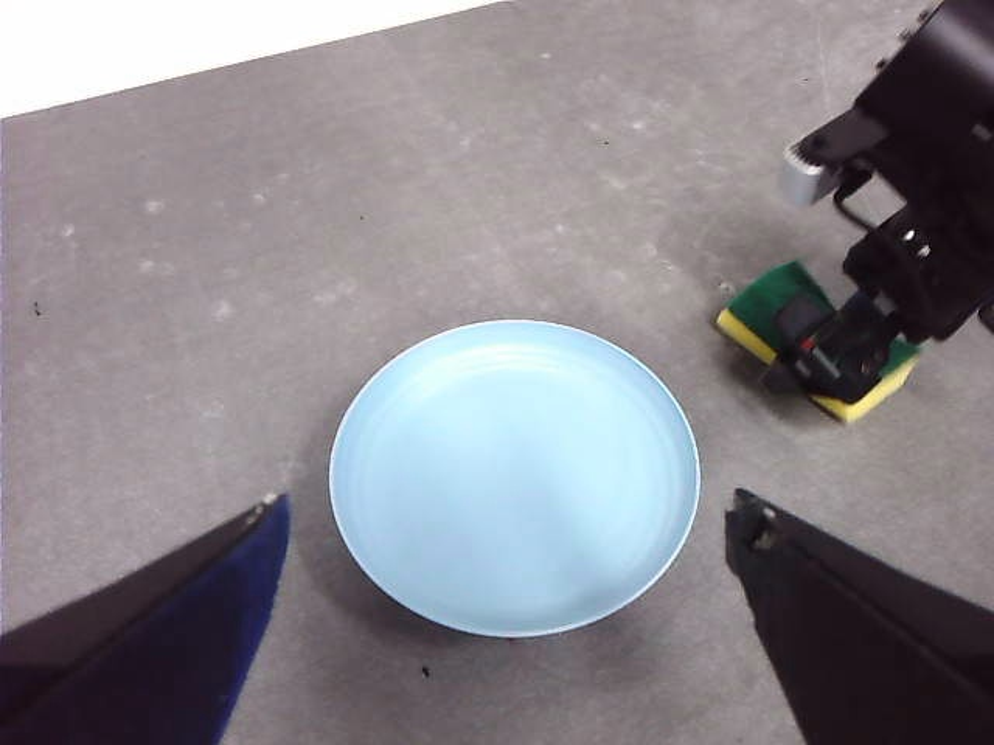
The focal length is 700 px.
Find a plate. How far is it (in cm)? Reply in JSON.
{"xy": [513, 474], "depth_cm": 40.1}
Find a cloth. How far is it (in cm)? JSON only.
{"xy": [792, 300], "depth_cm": 40.4}
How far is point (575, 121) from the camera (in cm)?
64.3
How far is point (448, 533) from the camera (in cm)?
37.8
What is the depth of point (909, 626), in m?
0.08
